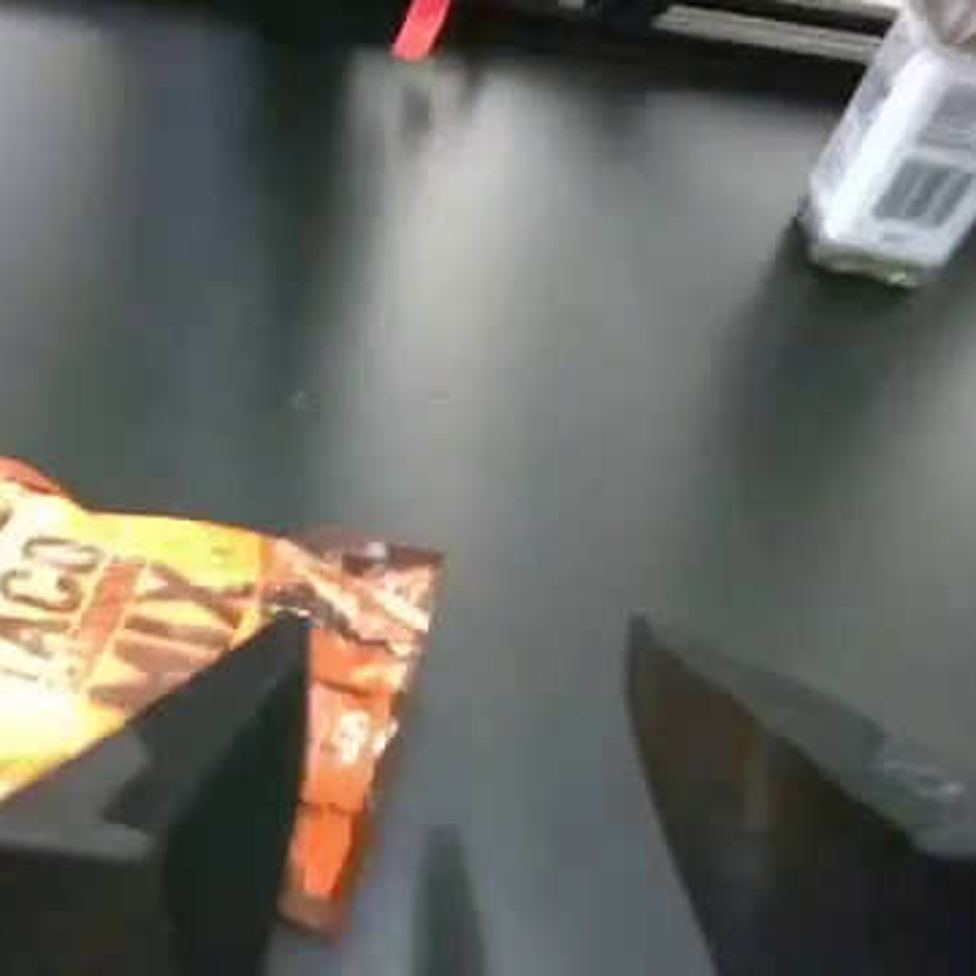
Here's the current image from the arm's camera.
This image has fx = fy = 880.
Would the brown packet @ (1, 614) remain out of reach after the fingertips travel 54mm straight toward it?
A) No
B) Yes
B) Yes
Would a robot that picked up the barcode @ (923, 193) and carried it to the brown packet @ (1, 614) need to move it farther from the camera or closer to the camera?
A) closer
B) farther
A) closer
Someone wants to drag the barcode @ (923, 193) to the brown packet @ (1, 614). Do they drag it right or left in the picture?
A) right
B) left
B) left
quick one: in the image, would the barcode @ (923, 193) go down or up to get to the brown packet @ (1, 614)?
A) down
B) up
A) down
